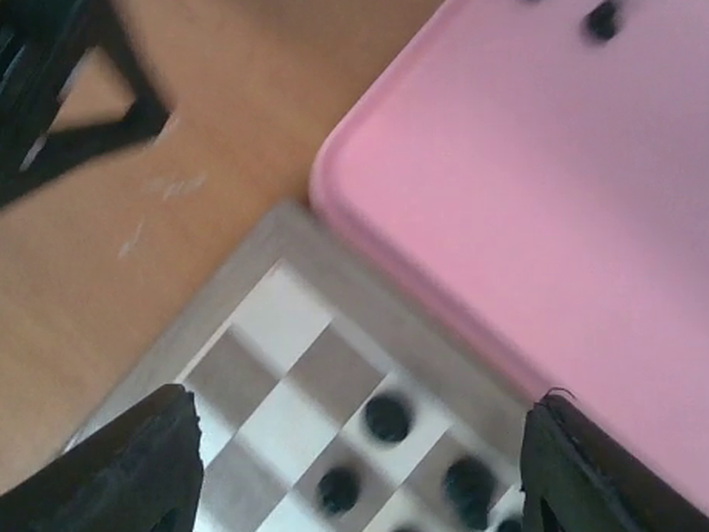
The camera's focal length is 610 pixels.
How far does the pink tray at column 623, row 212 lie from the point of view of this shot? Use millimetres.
259

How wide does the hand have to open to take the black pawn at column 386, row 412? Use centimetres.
1.8

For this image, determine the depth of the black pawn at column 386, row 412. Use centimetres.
23.3

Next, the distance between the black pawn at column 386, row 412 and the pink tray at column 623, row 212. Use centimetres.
13.1

